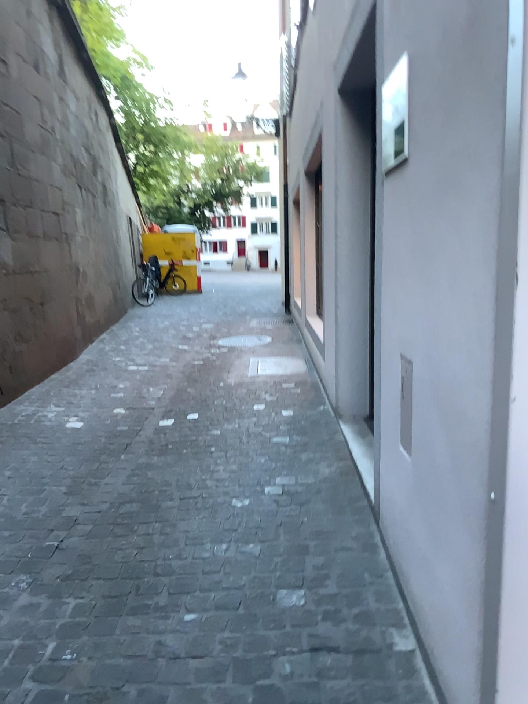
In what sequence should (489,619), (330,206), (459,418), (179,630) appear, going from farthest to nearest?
(330,206) → (179,630) → (459,418) → (489,619)

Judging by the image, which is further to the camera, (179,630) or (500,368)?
(179,630)

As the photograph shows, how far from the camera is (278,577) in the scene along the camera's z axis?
7.04ft

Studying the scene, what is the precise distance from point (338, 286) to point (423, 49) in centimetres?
228

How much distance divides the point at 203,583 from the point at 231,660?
0.44 metres

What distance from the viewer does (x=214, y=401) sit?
14.8 ft

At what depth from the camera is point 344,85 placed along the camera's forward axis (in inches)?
133

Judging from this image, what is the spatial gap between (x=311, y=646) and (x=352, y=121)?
2.94 m

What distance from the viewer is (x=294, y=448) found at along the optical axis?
344 centimetres

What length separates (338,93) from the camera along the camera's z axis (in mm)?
3469

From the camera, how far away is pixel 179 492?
9.64ft

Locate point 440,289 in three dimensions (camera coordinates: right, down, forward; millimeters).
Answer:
(434, -136, 1435)

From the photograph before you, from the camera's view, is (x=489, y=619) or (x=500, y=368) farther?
(x=489, y=619)

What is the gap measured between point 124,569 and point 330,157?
8.88ft

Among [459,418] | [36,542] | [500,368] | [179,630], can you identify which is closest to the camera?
[500,368]

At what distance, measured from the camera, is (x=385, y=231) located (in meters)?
2.08

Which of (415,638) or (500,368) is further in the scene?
(415,638)

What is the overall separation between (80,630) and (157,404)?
2667mm

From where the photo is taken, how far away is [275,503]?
2762 mm

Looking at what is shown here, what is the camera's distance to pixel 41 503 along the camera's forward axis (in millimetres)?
2889

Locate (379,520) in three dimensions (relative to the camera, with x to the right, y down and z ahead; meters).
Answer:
(0.46, 0.70, 2.33)

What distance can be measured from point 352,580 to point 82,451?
81.7 inches

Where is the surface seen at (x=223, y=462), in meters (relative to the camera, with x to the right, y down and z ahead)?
(-0.23, 0.66, 3.31)
